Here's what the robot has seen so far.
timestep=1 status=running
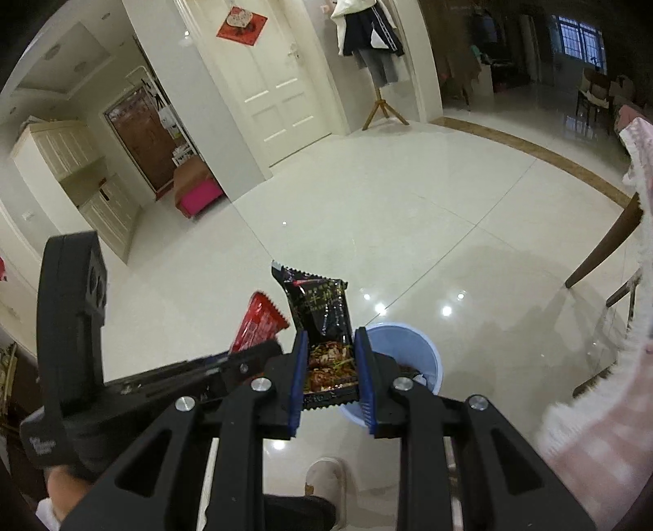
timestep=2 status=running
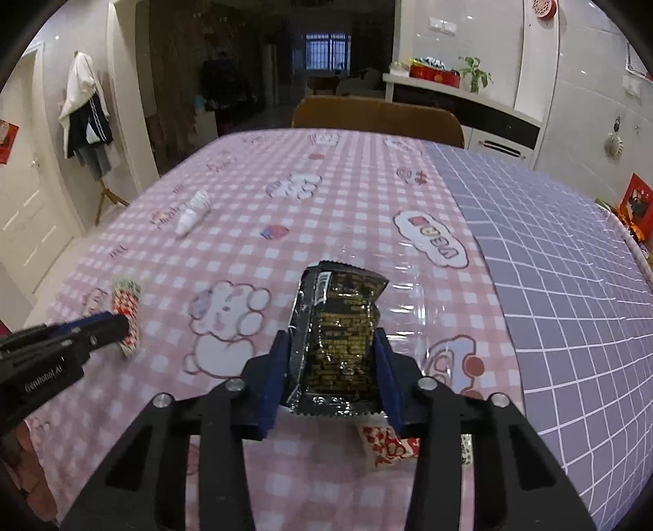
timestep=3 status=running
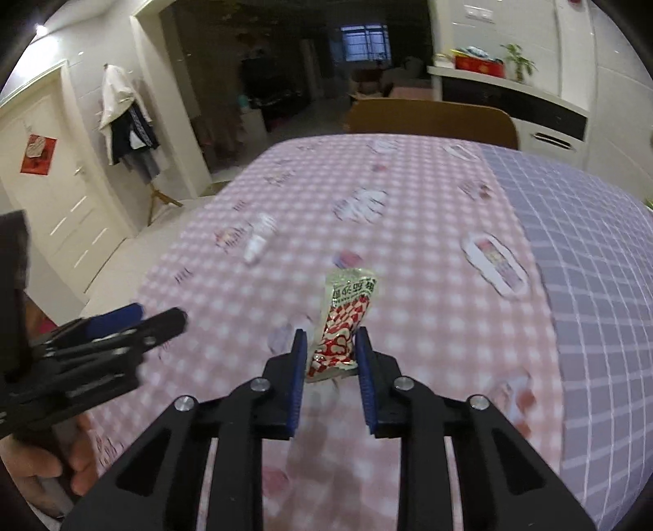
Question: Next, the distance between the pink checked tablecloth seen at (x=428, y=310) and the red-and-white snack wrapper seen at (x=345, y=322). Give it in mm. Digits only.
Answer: 99

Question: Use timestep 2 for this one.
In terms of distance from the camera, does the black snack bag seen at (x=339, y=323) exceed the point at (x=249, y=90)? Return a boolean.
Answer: False

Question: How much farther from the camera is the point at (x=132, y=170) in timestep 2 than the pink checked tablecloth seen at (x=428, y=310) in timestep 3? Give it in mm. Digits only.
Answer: 1443

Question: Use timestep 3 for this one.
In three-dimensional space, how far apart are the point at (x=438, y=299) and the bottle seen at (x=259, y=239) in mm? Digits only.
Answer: 195

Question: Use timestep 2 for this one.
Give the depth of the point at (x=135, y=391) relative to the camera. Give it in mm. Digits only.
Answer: 122

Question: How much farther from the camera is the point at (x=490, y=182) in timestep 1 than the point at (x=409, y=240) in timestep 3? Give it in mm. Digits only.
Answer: 884

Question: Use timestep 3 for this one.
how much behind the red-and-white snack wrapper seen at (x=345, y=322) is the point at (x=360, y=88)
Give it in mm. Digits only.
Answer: 2541

